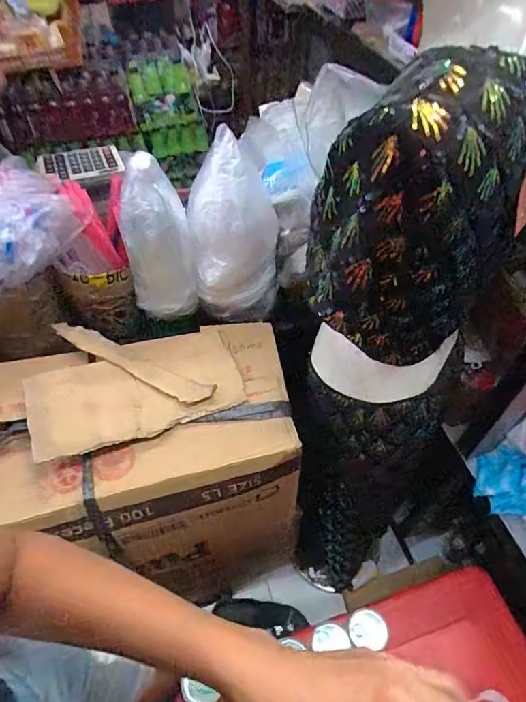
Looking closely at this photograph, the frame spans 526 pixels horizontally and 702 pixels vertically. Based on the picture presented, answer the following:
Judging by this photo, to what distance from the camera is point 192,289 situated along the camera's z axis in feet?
2.373

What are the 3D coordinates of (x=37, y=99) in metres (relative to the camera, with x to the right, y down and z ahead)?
(-0.899, -1.002, 1.762)

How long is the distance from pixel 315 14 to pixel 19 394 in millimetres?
990

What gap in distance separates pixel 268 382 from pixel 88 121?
5.476 feet

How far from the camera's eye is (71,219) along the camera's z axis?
657mm

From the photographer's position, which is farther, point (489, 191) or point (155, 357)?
point (155, 357)

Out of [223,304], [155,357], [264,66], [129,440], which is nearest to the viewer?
[129,440]

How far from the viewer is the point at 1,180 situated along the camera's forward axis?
0.655 metres

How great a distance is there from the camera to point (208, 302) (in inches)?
29.52

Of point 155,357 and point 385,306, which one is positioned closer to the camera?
point 385,306

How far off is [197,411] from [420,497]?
2.946 ft

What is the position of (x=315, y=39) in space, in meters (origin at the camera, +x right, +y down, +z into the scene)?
(0.125, -0.737, 1.049)

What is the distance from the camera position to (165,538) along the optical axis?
2.209 feet

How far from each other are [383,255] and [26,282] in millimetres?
573

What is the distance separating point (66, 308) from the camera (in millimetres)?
760

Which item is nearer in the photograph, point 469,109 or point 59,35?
point 469,109

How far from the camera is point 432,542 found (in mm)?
1235

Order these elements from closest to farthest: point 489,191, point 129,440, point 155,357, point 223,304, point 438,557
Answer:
1. point 489,191
2. point 129,440
3. point 155,357
4. point 223,304
5. point 438,557

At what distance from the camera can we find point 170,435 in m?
0.614

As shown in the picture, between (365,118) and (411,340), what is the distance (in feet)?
0.942

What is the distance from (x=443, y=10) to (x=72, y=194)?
0.542 m

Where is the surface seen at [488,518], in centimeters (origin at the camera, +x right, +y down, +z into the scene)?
(61.0, 45.1, 119.5)

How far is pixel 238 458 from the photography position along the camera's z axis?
1.992ft
